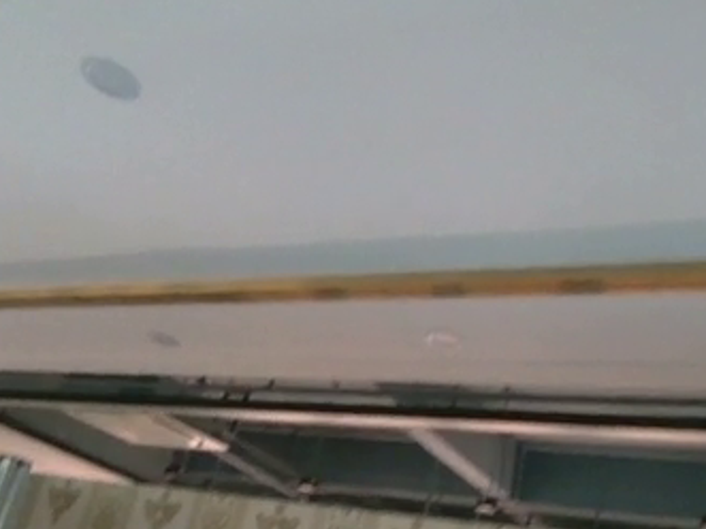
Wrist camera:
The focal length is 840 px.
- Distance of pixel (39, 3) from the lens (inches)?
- 77.6 inches
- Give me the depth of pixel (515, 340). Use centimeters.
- 278.0 centimeters
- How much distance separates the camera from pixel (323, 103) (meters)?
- 1.980 meters
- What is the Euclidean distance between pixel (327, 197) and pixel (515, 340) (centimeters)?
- 86.9 centimeters
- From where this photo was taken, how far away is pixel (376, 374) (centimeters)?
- 338.1 centimeters
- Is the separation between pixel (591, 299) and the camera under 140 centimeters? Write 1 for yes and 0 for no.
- 0
